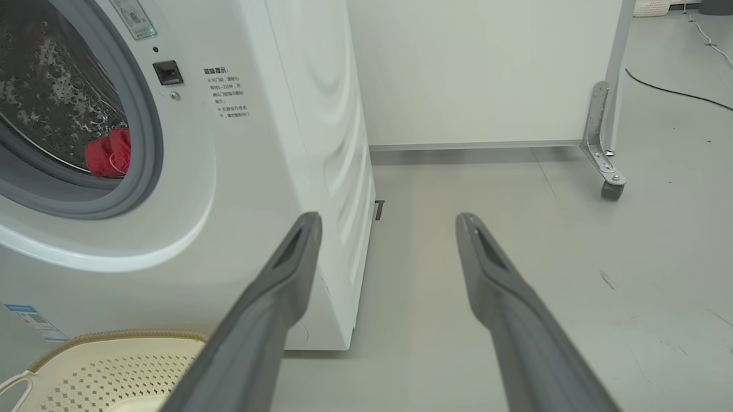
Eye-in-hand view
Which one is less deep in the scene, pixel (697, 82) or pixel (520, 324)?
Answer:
pixel (520, 324)
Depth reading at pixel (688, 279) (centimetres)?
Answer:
~57.1 cm
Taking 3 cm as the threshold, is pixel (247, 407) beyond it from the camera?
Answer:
yes
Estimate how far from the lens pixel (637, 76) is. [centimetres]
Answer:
~133.2 cm
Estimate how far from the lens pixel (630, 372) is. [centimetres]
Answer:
~47.0 cm
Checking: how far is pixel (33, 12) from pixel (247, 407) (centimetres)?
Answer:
~77.6 cm
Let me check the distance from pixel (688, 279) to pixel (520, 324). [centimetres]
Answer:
~73.7 cm
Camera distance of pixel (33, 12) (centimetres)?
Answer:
~52.2 cm
